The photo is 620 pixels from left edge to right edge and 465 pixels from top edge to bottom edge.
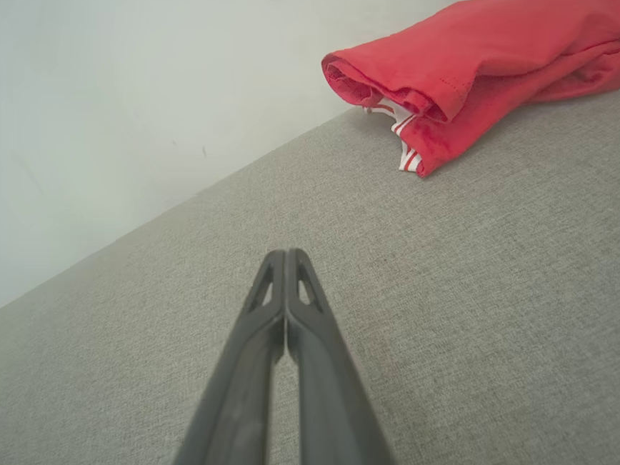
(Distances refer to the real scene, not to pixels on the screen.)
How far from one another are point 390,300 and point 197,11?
49.6 cm

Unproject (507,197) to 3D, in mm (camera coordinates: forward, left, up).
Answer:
(205, -114, 20)

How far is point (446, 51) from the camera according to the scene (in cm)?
24.1

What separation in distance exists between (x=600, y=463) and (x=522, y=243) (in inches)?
3.90

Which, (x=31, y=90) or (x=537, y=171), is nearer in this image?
(x=537, y=171)

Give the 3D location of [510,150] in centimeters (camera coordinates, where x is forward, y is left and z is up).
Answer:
(23.3, -13.0, 5.3)

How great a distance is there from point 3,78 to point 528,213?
26.31 inches

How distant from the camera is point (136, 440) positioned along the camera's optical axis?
0.190 meters

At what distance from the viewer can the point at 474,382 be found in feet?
0.477

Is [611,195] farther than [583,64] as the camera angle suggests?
No

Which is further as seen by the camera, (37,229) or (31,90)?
(37,229)

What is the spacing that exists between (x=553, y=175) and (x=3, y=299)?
2.976 ft

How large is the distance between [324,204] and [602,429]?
0.204 metres

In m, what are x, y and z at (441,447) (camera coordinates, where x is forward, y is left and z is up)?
(0.134, -0.052, -0.085)

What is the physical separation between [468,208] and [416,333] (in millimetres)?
87

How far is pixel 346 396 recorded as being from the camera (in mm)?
61

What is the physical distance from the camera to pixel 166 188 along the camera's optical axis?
24.05 inches

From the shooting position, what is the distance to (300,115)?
0.581m

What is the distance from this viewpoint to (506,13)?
25.2 centimetres

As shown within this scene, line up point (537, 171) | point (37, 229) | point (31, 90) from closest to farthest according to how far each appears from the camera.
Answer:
point (537, 171) < point (31, 90) < point (37, 229)

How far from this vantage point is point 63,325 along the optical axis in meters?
0.324

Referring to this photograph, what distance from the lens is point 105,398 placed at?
0.224 m

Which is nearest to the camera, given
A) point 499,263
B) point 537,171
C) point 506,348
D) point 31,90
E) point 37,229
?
point 506,348
